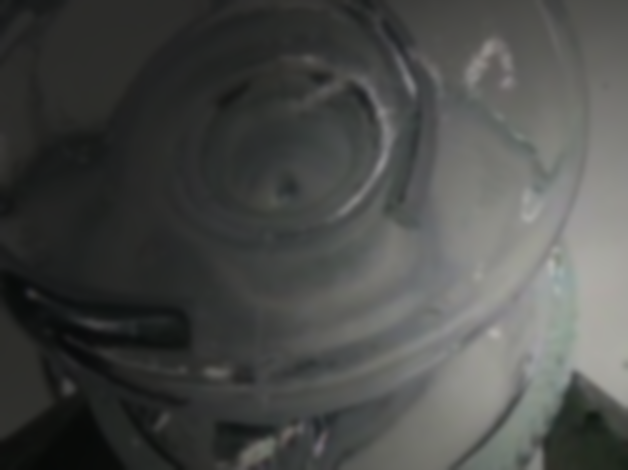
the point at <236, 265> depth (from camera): 8.5 centimeters.
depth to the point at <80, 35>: 8.9 centimeters.
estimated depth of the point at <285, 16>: 9.4 centimeters.
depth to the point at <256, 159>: 9.0 centimeters.
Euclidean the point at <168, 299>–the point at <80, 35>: 2.8 centimeters.
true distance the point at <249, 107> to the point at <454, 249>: 2.5 centimeters.
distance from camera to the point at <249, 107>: 9.2 centimeters.
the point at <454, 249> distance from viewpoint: 8.6 centimeters.
